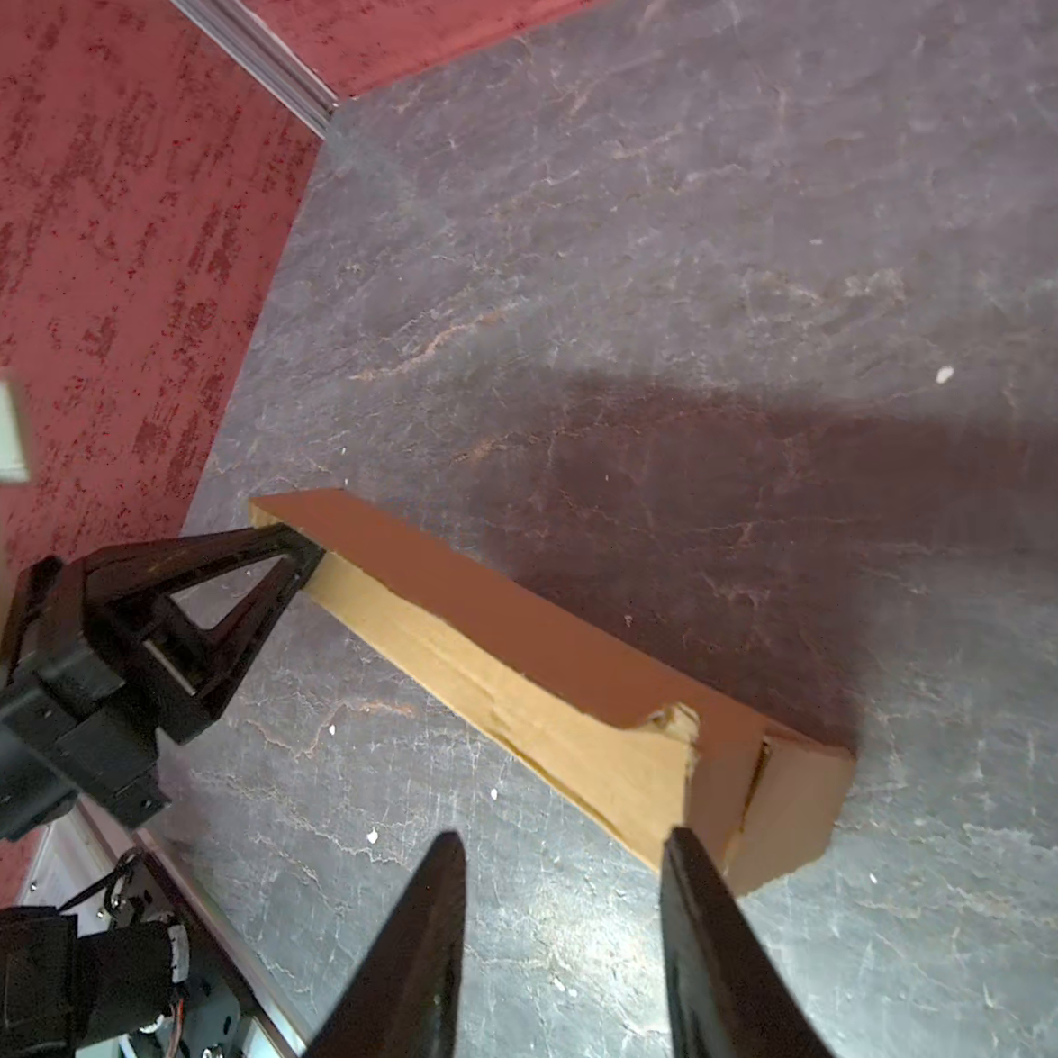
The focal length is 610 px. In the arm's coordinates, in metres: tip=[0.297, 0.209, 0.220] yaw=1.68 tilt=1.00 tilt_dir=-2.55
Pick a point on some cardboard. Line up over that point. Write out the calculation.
Cardboard: at (664, 755)
Where the gripper would land: (726, 826)
Error right in the picture ≈ 0.003 m
Error up in the picture ≈ 0.015 m
Picture right, in the arm's axes = (cos(yaw), sin(yaw)) = (cos(1.68), sin(1.68)) = (-0.109, 0.994)
Picture up, in the arm's axes = (-sin(yaw), cos(yaw)) = (-0.994, -0.109)
Move = error right · picture right + error up · picture up = 0.003 · (-0.109, 0.994) + 0.015 · (-0.994, -0.109) = (-0.015, 0.001) m
New position = tip + move = (0.297, 0.209) + (-0.015, 0.001) = (0.282, 0.210) m
Distance to move = √((-0.015)² + 0.001²) = 0.015 m
Lined up before moving (within 0.02 m)? 0.015 < 0.02, so yes
